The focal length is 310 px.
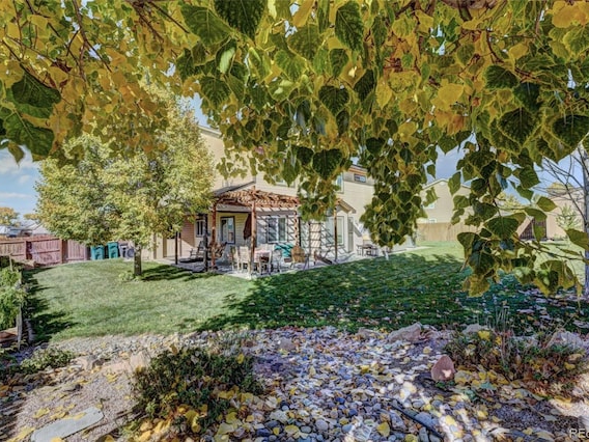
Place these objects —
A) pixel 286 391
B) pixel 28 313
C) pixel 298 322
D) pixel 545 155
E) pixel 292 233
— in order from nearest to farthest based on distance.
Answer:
pixel 545 155 < pixel 286 391 < pixel 298 322 < pixel 28 313 < pixel 292 233

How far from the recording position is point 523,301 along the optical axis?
620 cm

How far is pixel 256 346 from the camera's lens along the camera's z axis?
4.39 metres

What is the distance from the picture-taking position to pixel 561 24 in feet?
3.07

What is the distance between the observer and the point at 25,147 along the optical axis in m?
1.02

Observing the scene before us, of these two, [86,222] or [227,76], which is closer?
[227,76]

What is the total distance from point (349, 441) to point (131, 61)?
10.5 ft

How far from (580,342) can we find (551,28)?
3758mm

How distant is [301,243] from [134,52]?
14.8 metres

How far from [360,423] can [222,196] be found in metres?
10.5

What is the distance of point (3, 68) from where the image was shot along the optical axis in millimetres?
1181

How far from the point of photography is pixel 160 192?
9874 millimetres

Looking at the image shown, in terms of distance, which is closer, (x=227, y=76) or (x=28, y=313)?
(x=227, y=76)

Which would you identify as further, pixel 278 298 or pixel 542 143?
pixel 278 298

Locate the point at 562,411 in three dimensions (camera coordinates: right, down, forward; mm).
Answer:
(2117, 1501, 2358)

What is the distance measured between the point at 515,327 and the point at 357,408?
339 cm

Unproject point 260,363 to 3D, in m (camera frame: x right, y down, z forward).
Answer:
(-0.39, 1.69, 3.67)

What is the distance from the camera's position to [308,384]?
10.3 feet

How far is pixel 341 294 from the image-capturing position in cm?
801

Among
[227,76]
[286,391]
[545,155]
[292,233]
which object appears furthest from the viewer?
[292,233]

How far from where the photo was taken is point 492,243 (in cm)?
134

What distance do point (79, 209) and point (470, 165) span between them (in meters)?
10.8

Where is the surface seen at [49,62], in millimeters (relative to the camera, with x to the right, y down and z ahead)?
(-1314, -849, 1705)
